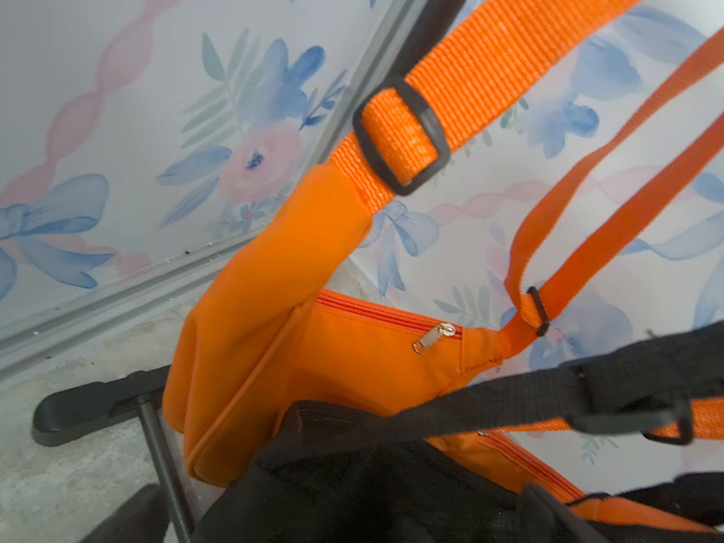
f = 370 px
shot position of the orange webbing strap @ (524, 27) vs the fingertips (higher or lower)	higher
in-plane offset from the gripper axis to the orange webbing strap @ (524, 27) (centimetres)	right by 4 / up by 10
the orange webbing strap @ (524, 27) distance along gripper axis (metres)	0.04
